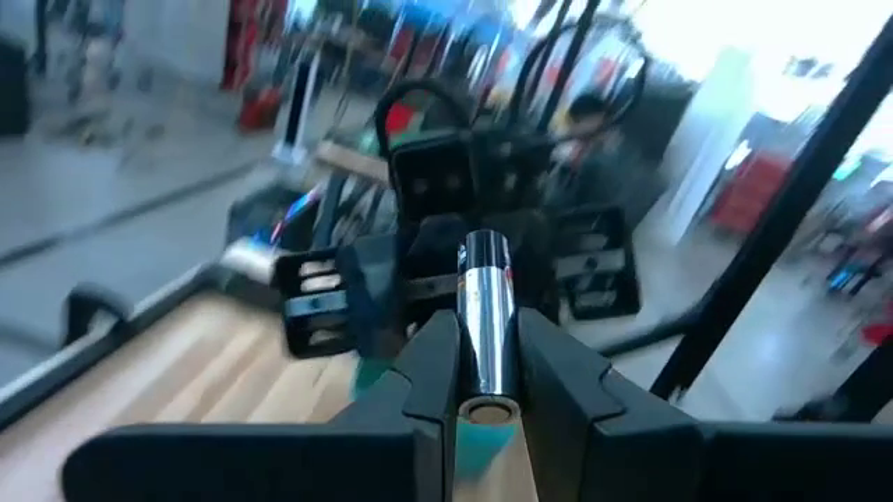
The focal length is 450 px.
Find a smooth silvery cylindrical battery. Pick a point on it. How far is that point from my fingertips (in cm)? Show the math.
Where the fingertips would meet: at (491, 333), depth ≈ 11.0 cm
Smooth silvery cylindrical battery: at (484, 306), depth ≈ 9.9 cm
Ahead = object depth − fingertip depth = 9.9 − 11.0 = -1.1 cm
Right of the fingertips ≈ -0.2 cm
Down from the fingertips ≈ -0.8 cm
Straight-line distance = √(ahead² + right² + down²) = √((-1.1)² + (-0.2)² + (-0.8)²) = 1.4 cm
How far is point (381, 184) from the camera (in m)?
1.657
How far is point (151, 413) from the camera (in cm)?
48.5
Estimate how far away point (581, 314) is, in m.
0.225
